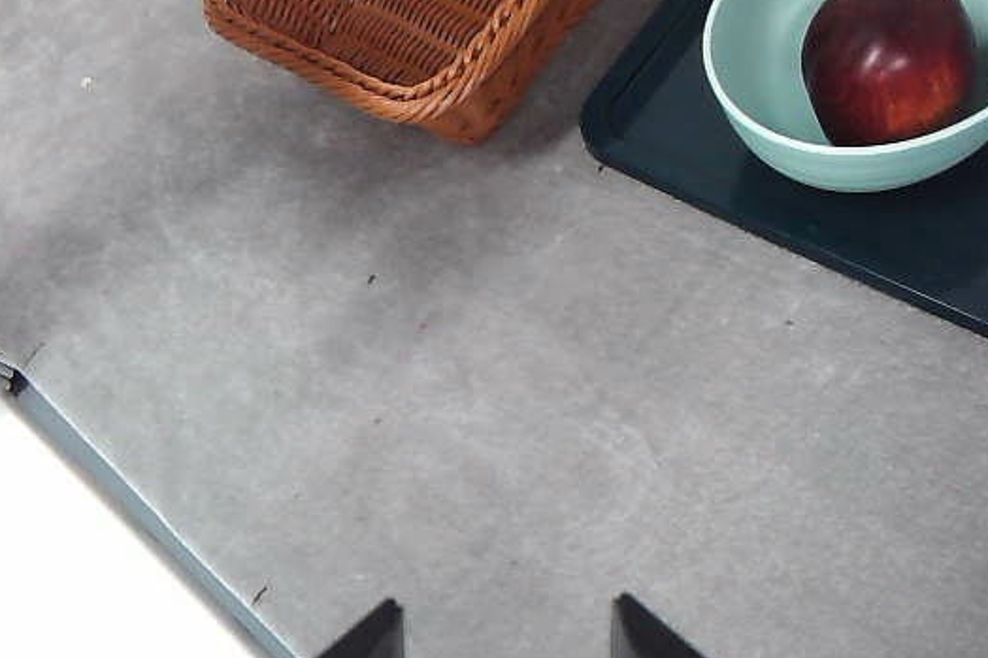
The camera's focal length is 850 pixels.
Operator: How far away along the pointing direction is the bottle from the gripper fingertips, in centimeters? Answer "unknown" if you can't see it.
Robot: unknown
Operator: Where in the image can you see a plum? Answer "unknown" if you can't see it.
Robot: <887, 53>
